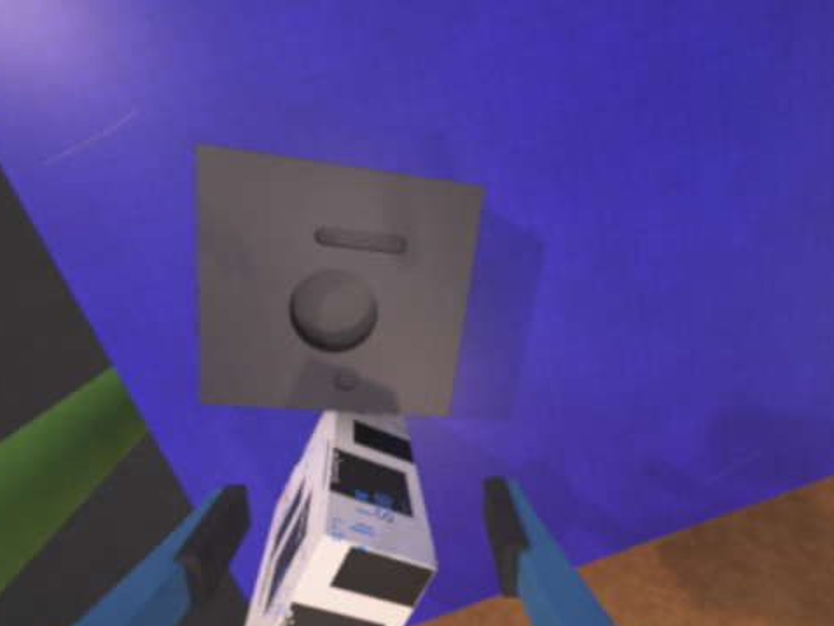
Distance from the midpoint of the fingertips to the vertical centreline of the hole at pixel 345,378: 1.2 cm
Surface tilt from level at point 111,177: 0°
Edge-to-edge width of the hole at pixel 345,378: 1.4 cm
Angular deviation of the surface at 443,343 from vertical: 90°
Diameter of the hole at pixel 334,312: 4.6 cm
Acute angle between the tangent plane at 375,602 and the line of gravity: 90°
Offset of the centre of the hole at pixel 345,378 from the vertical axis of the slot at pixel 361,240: 7.6 cm
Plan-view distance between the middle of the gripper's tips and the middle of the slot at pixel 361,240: 6.7 cm
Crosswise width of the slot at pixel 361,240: 0.9 cm
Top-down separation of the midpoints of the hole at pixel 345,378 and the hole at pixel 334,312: 3.8 cm
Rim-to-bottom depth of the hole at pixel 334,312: 1.6 cm
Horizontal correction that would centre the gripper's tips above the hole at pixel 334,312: 3.3 cm
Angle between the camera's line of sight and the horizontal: 74°
